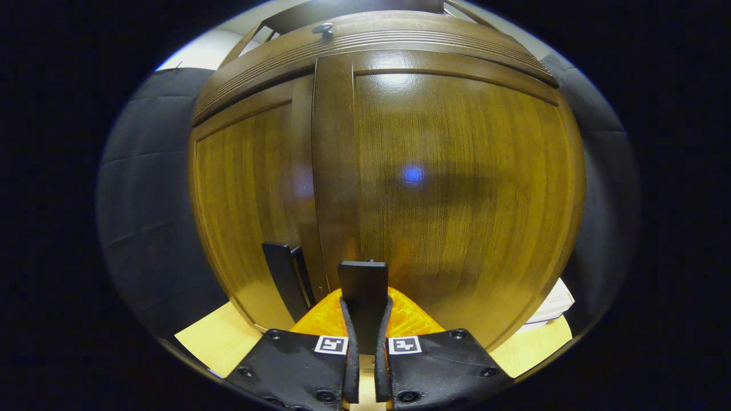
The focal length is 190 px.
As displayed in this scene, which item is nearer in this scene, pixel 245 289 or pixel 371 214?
pixel 371 214

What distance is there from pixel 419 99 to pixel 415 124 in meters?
0.03

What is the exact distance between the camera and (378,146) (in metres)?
0.13

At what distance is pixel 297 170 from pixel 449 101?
0.14 metres

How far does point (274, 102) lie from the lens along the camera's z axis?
0.14 meters

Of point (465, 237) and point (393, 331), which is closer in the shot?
point (393, 331)

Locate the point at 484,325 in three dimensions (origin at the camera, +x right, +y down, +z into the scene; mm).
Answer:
(152, 169, 152)

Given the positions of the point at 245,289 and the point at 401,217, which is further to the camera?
the point at 245,289

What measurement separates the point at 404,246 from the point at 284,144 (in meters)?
0.15

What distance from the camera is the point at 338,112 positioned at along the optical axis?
0.12m

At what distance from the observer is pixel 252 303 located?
0.804 ft

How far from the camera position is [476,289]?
0.14 meters

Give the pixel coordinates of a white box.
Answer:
(551, 308)

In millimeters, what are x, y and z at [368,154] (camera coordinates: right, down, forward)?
(1, -47, 131)

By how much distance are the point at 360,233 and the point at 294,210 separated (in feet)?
0.21

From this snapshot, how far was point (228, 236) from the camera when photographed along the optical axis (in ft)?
0.65

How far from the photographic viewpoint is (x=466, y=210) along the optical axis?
0.13 metres

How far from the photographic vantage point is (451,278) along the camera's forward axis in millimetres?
144
